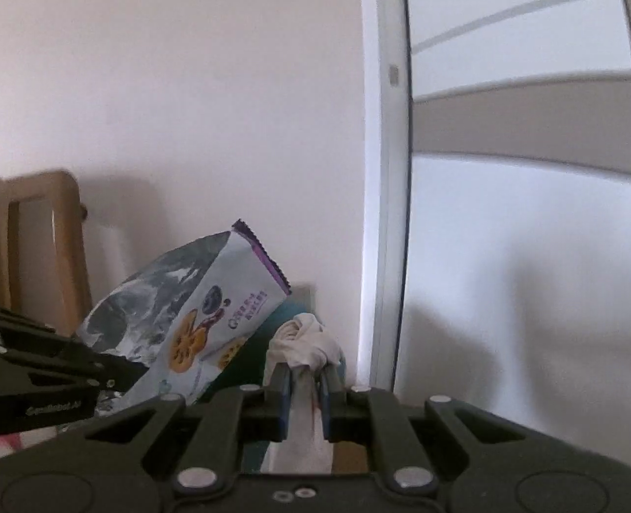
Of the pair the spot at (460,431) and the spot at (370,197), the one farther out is the spot at (370,197).
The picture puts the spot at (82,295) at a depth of 19.4 in.
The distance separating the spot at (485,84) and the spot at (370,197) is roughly 11.7 in.
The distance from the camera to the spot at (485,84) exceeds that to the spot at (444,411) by 12.9 in.
